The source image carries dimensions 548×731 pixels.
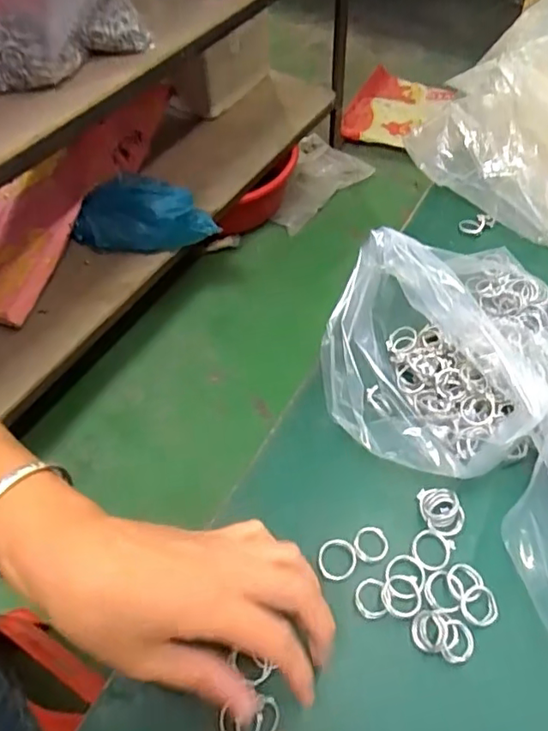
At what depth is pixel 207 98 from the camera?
1.226 m

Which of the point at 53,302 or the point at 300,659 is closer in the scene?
the point at 300,659

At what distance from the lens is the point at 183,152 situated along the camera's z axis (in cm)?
128.9

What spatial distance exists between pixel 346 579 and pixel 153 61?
797mm

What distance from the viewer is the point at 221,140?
130.5 centimetres

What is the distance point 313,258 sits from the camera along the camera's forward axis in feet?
4.647

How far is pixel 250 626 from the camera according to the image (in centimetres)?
25.9

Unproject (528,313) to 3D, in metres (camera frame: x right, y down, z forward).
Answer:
(0.189, -0.039, 0.408)

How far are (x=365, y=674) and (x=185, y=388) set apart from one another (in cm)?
96.1

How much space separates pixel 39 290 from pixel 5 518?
2.860 ft

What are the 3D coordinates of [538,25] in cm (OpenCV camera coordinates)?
(33.4, -43.0, 66.6)

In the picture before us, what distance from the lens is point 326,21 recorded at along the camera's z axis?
5.849 feet

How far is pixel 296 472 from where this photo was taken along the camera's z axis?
1.211 ft

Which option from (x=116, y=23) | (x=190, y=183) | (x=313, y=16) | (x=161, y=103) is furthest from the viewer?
(x=313, y=16)

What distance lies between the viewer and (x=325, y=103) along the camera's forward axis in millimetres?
1415

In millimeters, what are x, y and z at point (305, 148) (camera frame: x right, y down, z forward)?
(91, -624, 1584)

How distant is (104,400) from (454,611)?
1.036 metres

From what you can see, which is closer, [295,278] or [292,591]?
[292,591]

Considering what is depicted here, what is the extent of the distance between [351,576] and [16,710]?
27.8 centimetres

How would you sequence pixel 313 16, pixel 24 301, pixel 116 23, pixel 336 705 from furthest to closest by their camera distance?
pixel 313 16, pixel 24 301, pixel 116 23, pixel 336 705

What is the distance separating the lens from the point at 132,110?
3.745 feet

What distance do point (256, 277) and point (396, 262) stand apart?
1071 mm

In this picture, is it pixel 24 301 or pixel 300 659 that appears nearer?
pixel 300 659
